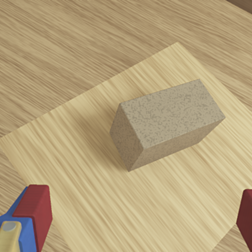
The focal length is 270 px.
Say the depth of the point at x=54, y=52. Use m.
Approx. 0.400 m.

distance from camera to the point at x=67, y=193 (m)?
Approx. 0.309 m.

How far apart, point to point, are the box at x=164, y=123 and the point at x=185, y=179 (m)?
Approx. 0.096 m.

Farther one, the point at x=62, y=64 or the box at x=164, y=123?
The point at x=62, y=64.

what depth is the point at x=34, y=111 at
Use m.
Approx. 0.349 m.

